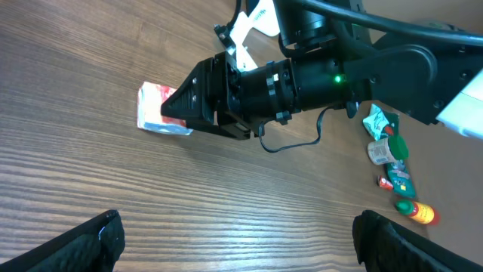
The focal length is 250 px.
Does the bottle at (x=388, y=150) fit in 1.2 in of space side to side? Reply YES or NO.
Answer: NO
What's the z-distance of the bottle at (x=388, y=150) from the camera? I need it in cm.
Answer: ~65.3 cm
